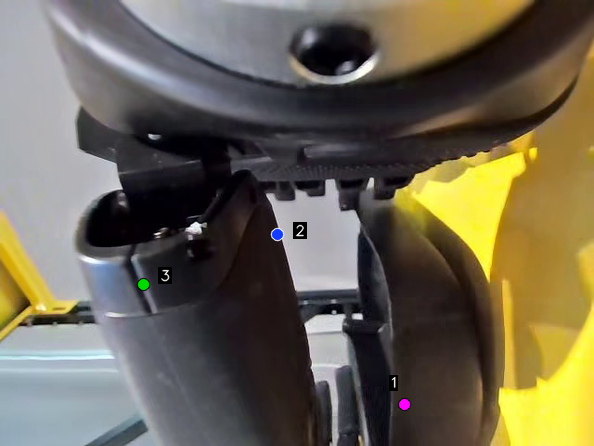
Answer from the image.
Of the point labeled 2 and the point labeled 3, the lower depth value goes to the point labeled 3.
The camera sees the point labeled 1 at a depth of 10 cm.
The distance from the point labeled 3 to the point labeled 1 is 10 cm.
